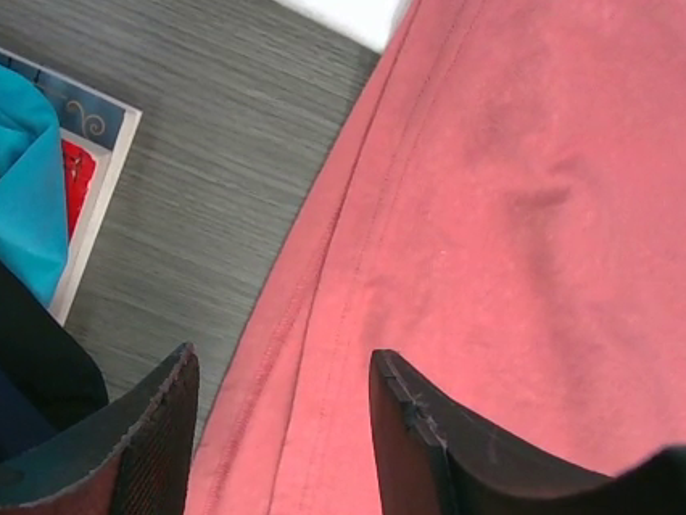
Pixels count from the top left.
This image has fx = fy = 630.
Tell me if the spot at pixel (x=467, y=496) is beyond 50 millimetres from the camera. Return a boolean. True
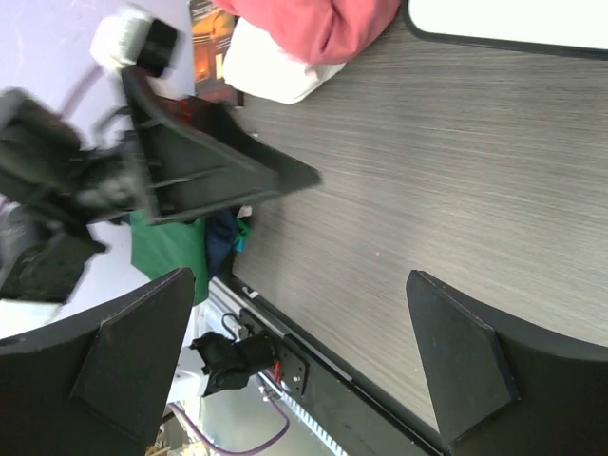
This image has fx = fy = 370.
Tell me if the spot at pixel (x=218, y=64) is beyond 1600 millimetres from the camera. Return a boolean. False
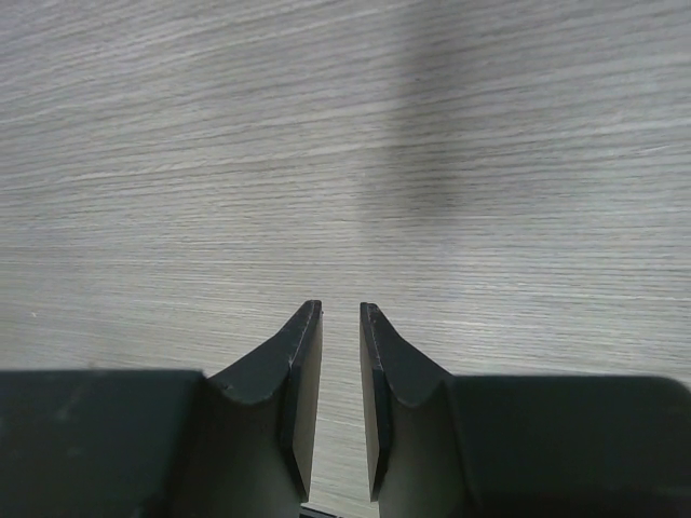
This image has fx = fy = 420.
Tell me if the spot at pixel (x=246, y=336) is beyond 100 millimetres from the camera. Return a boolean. True
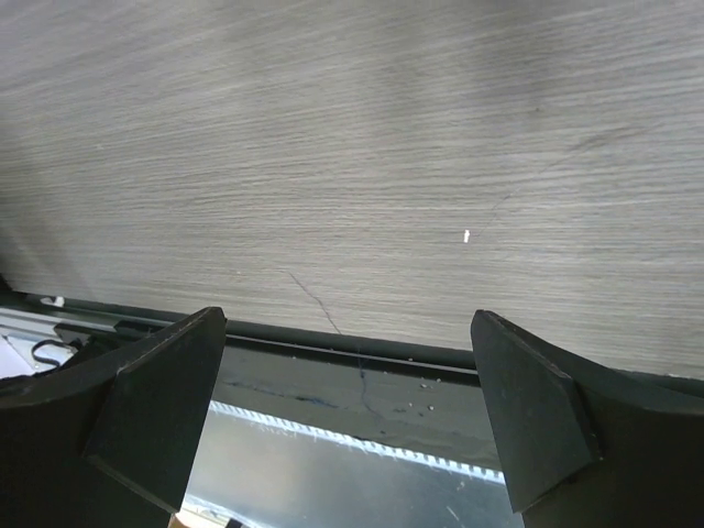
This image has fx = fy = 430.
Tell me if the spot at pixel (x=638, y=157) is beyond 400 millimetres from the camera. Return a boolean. False
